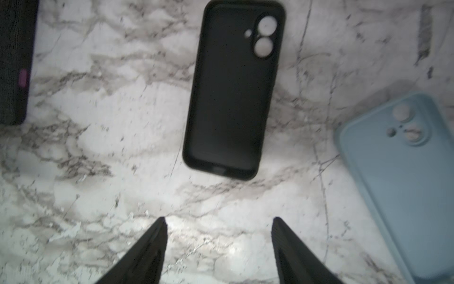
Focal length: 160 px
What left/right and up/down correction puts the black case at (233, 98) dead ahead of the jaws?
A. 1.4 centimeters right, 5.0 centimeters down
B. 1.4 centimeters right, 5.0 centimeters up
B

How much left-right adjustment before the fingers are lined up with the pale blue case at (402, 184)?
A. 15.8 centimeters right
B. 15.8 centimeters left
A

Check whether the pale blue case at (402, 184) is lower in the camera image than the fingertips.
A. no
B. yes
A

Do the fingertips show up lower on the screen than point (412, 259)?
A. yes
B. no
B

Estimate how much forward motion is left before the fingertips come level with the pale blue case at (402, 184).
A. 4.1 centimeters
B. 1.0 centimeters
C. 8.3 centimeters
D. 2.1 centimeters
A

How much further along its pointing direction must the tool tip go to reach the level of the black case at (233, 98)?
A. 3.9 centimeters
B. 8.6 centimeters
B

